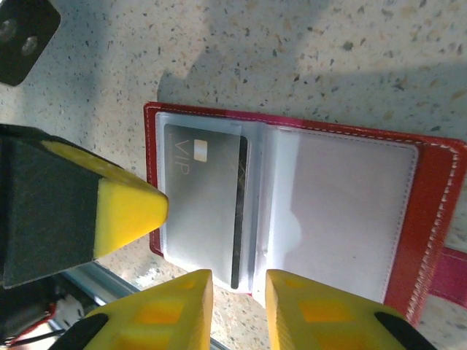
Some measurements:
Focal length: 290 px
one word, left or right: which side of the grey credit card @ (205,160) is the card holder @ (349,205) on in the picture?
right
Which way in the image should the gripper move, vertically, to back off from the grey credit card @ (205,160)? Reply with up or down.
down
